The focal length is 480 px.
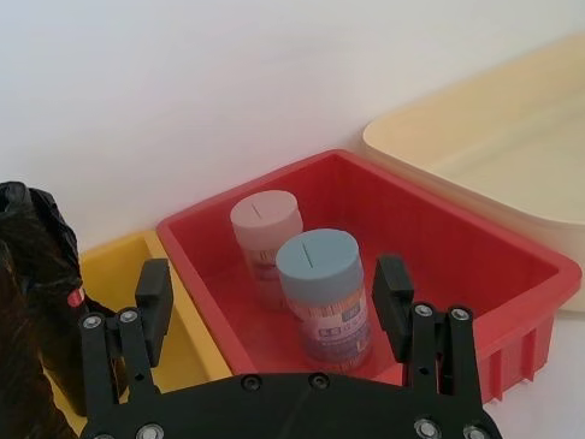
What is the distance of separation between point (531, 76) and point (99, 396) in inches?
21.63

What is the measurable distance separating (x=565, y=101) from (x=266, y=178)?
372 millimetres

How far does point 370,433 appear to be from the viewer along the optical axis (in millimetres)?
108

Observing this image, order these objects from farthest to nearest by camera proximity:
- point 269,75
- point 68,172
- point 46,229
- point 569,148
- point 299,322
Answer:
1. point 569,148
2. point 269,75
3. point 68,172
4. point 299,322
5. point 46,229

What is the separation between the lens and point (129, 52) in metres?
0.33

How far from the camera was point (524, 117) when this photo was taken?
0.55 m

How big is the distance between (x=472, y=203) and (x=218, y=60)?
0.21 meters

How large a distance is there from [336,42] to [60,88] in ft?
0.75

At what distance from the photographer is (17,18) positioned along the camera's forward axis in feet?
0.96

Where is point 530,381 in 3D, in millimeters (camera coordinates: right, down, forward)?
(139, 95, 283)

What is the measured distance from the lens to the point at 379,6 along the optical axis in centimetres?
42.1

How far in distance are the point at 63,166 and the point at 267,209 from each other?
153mm

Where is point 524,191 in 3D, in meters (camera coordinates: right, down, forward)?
(0.222, -0.026, 0.472)

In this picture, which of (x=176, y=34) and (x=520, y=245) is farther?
(x=176, y=34)

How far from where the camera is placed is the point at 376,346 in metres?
0.32

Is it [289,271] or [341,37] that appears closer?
[289,271]

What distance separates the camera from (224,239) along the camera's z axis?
1.323 ft

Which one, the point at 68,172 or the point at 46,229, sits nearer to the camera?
the point at 46,229

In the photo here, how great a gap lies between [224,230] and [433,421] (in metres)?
0.31

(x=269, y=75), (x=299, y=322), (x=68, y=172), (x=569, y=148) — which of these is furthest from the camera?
(x=569, y=148)

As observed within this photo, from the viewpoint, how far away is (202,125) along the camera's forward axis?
38.2 centimetres

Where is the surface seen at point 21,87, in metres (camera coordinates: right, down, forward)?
(-0.182, -0.089, 0.306)

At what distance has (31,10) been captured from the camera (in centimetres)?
29.5
